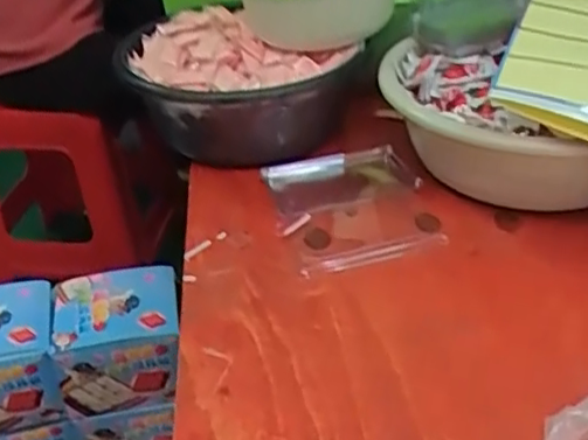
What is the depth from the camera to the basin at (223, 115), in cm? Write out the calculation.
Opposite edges: (112, 63), (352, 89)
True size across the line of sight ≈ 26.4 cm
Apparent size = √((352 − 112)² + (89 − 63)²) = 241 px
Focal length ≈ 710 px
Depth = focal length × true size ÷ apparent size = 710 × 26.4 ÷ 241 = 77.8 cm
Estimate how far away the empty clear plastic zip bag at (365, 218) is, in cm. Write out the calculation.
Opposite edges: (277, 215), (421, 181)
True size across the line of sight ≈ 13.6 cm
Apparent size = √((421 − 277)² + (215 − 181)²) = 148 px
Depth = focal length × true size ÷ apparent size = 710 × 13.6 ÷ 148 = 65.2 cm
